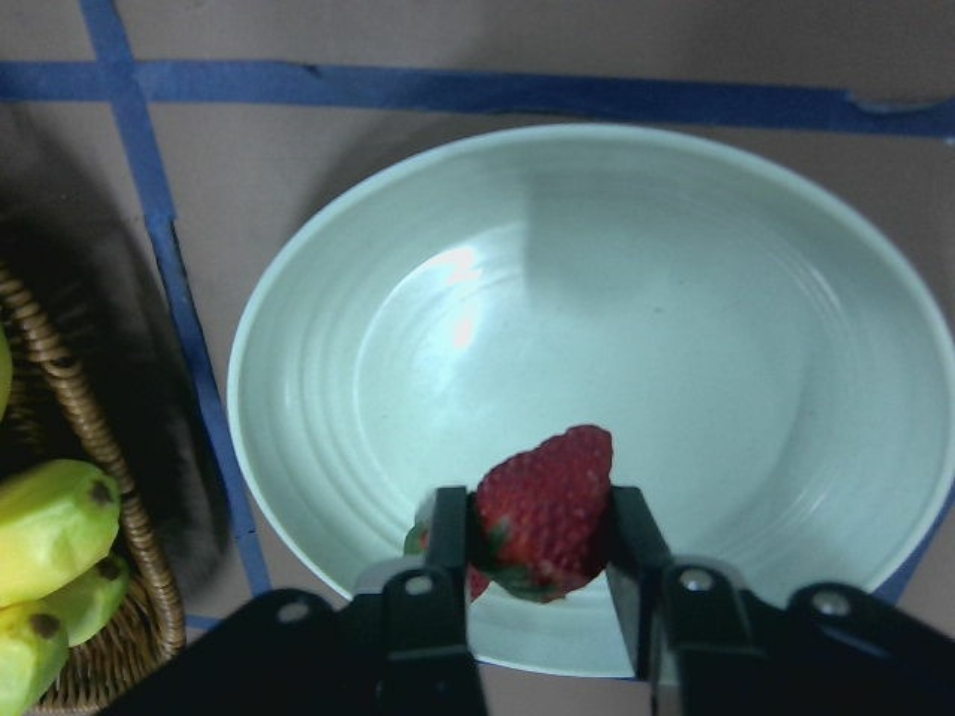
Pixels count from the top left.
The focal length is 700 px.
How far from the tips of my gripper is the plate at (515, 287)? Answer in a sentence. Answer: The straight-line distance between the gripper tips and the plate at (515, 287) is 63 mm.
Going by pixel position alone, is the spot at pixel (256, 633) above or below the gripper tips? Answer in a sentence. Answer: In the image, the spot at pixel (256, 633) is below the gripper tips.
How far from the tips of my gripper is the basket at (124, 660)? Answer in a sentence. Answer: The straight-line distance between the gripper tips and the basket at (124, 660) is 211 mm.
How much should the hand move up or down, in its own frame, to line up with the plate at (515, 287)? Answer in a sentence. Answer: The up/down offset of the plate at (515, 287) from the tool axis, in the gripper frame, is 50 mm up.
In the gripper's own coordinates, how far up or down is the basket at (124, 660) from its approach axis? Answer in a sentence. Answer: The up/down offset of the basket at (124, 660) from the tool axis, in the gripper's own frame, is 104 mm down.
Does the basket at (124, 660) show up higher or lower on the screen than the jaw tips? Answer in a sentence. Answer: In the 2D image, the basket at (124, 660) appears lower than the jaw tips.
